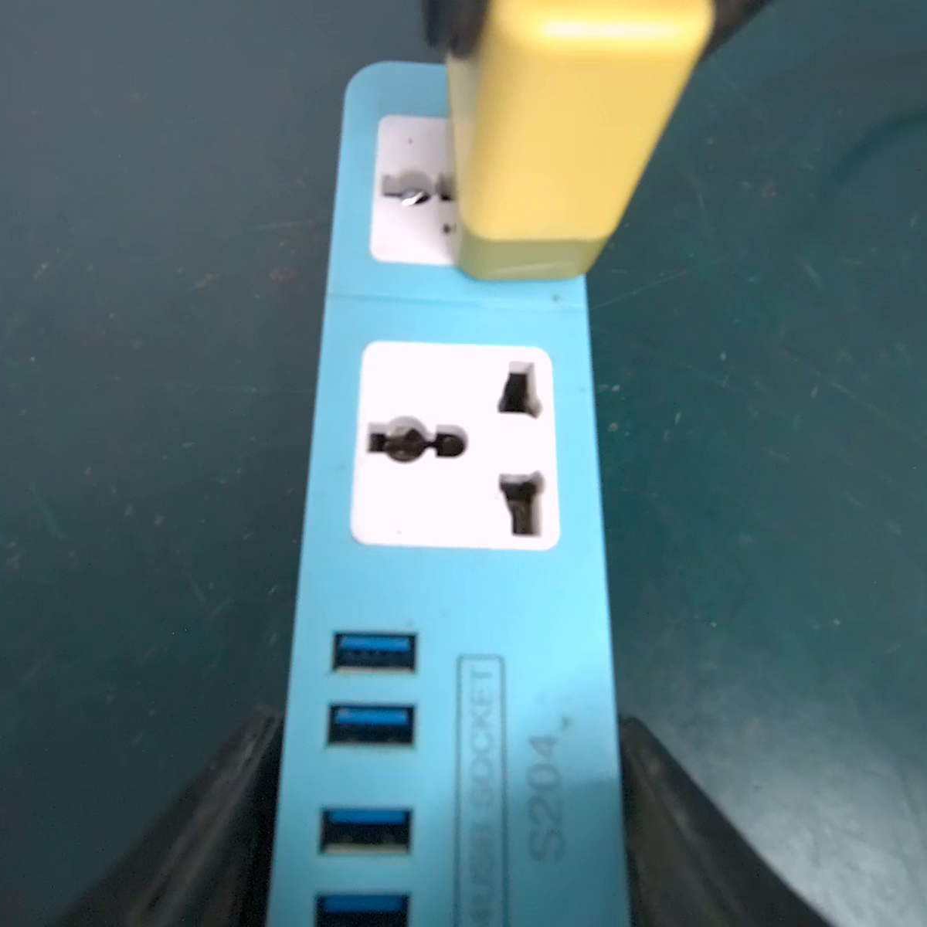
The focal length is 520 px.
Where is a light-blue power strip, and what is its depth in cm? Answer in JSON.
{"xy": [448, 809], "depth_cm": 7.3}
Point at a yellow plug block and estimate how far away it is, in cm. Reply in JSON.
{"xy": [572, 79], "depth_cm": 6.4}
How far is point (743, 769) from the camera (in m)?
0.09
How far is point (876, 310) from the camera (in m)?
0.12
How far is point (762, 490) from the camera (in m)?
0.11
